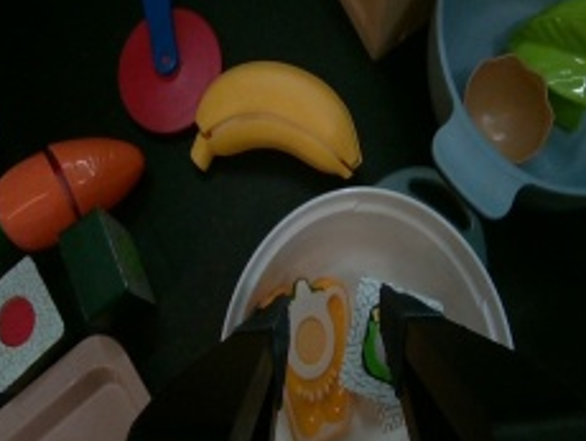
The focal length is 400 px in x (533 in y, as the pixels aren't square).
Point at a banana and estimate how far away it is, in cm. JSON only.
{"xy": [256, 105], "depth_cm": 21.3}
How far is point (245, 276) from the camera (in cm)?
16.8
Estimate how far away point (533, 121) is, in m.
0.215
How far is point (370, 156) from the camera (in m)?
0.235
